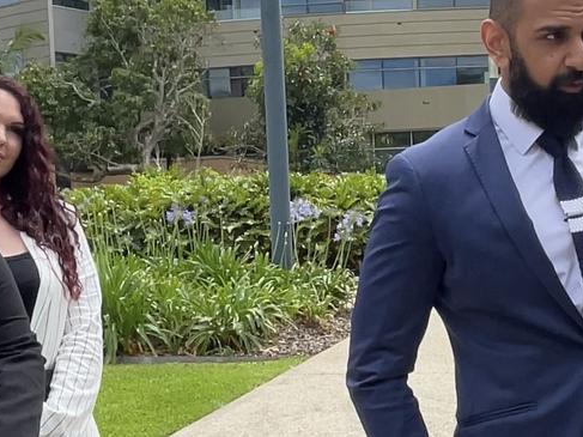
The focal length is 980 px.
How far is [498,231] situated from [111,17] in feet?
129

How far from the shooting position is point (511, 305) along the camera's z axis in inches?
77.9

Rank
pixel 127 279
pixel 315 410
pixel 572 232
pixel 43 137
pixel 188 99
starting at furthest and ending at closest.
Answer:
1. pixel 188 99
2. pixel 127 279
3. pixel 315 410
4. pixel 43 137
5. pixel 572 232

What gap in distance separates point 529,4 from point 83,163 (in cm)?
4105

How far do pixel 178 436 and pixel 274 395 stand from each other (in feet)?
3.47

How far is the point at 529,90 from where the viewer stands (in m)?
2.06

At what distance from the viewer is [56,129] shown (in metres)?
40.6

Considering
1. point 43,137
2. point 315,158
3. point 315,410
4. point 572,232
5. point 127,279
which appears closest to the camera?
point 572,232

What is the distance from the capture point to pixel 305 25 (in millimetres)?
35376

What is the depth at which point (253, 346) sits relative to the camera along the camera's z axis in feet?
29.2

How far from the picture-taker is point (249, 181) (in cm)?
1345

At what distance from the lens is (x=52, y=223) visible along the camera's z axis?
10.7 feet

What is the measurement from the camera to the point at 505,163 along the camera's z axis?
2.08 metres

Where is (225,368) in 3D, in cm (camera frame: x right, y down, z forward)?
(-55, 124, 815)

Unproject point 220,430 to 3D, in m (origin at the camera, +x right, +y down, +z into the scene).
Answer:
(-0.44, 1.32, 6.12)

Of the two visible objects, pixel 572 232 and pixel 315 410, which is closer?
pixel 572 232

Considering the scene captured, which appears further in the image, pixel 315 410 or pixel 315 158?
pixel 315 158

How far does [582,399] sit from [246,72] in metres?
48.4

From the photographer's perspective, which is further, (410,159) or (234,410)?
(234,410)

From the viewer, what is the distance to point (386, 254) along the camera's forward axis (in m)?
2.07

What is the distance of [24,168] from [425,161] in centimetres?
172

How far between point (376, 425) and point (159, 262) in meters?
8.36

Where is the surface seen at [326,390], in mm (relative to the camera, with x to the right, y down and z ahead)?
(252, 1249, 7082)
